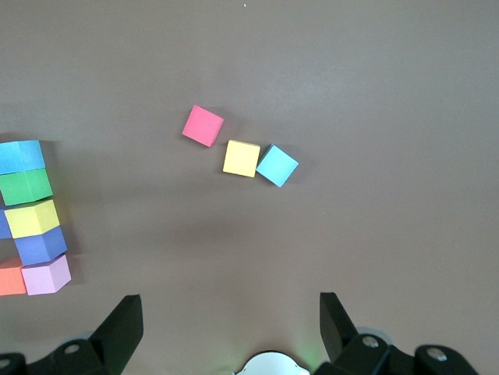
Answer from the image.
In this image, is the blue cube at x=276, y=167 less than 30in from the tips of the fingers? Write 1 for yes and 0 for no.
1
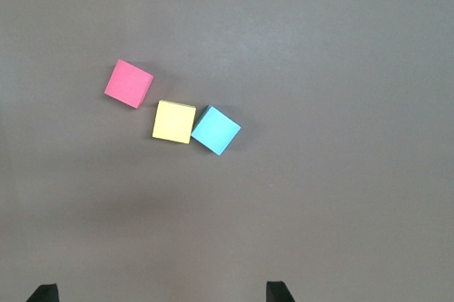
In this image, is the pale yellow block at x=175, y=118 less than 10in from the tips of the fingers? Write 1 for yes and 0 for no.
0
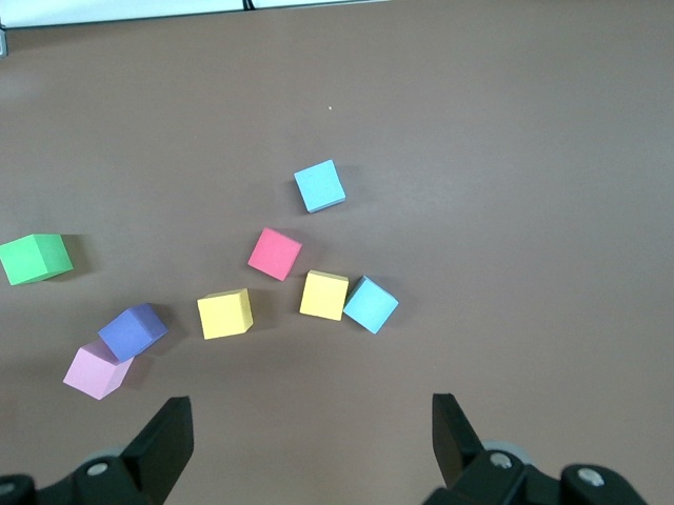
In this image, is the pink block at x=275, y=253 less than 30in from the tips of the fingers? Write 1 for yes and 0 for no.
1
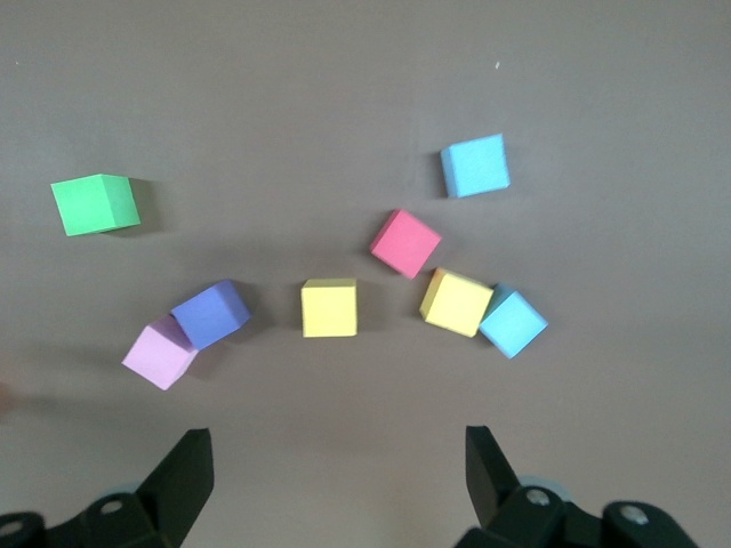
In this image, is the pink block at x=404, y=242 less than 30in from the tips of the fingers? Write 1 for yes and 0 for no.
1
